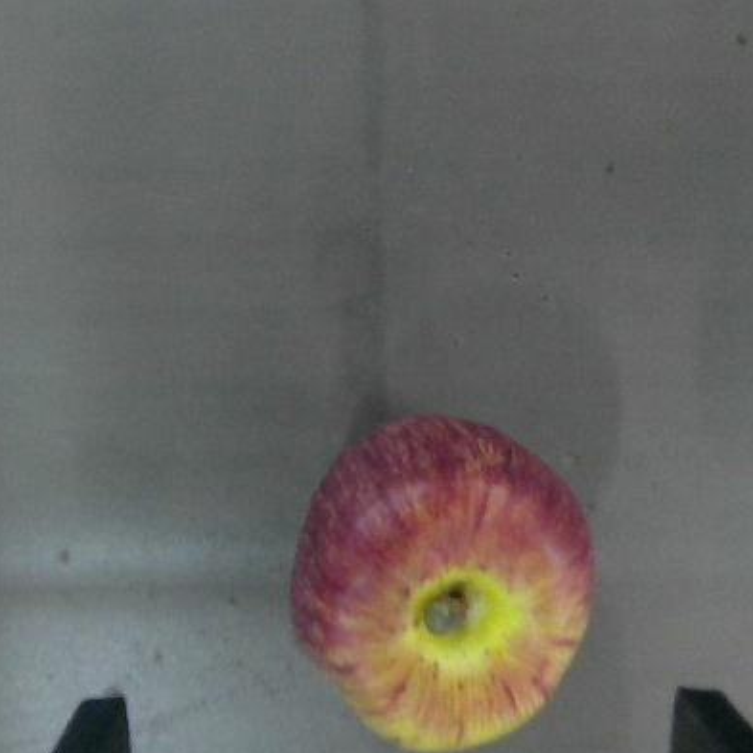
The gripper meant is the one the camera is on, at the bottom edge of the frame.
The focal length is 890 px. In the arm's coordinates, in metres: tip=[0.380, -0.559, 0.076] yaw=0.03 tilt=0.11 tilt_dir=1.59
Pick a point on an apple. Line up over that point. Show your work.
Apple: pixel (443, 575)
Where the gripper would land: (390, 691)
Gap right in the picture ≈ 0.011 m
Gap up in the picture ≈ 0.023 m
Picture right, in the arm's axes = (cos(yaw), sin(yaw)) = (cos(0.03), sin(0.03)) = (1.000, 0.030)
Picture up, in the arm's axes = (-sin(yaw), cos(yaw)) = (-0.030, 1.000)
Move = gap right × picture right + gap up × picture up = 0.011 × (1.000, 0.030) + 0.023 × (-0.030, 1.000) = (0.010, 0.023) m
Target = tip + move = (0.380, -0.559) + (0.010, 0.023) = (0.390, -0.536) m
Distance to move = √(0.010² + 0.023²) = 0.025 m
Already lined up (within 0.02 m)? 0.025 ≥ 0.02, so no
